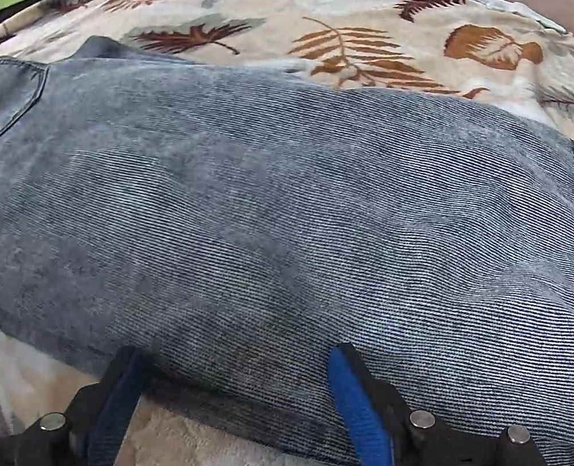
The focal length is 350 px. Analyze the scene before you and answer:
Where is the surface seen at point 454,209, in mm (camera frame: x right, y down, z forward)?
(74, -11, 143)

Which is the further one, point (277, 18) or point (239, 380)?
point (277, 18)

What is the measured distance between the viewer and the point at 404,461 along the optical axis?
0.212 ft

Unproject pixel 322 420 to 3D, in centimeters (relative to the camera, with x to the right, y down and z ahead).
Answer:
(1.3, 6.0, 10.3)

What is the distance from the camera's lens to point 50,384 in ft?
0.382

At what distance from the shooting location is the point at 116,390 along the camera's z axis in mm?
81

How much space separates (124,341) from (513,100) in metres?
0.265

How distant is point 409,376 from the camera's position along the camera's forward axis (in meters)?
0.108

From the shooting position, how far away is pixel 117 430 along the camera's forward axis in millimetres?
77

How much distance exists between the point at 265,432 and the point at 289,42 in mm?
285

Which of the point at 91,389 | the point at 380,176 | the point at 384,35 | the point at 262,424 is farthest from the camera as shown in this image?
the point at 384,35

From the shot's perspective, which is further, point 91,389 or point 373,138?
point 373,138

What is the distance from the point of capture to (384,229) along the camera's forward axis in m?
0.139

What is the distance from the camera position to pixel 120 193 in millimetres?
147

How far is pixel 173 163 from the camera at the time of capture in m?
0.154

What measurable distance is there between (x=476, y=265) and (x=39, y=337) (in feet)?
0.609

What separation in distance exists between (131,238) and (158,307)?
0.034 meters

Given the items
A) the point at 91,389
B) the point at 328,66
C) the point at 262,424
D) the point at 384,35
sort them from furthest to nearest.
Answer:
1. the point at 384,35
2. the point at 328,66
3. the point at 262,424
4. the point at 91,389

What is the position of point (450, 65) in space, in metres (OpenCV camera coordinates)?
(0.146, -0.144, 0.258)

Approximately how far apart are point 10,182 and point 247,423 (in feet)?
0.599

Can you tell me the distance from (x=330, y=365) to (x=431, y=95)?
0.148 metres

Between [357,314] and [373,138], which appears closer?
[357,314]

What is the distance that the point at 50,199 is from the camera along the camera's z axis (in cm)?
14.9
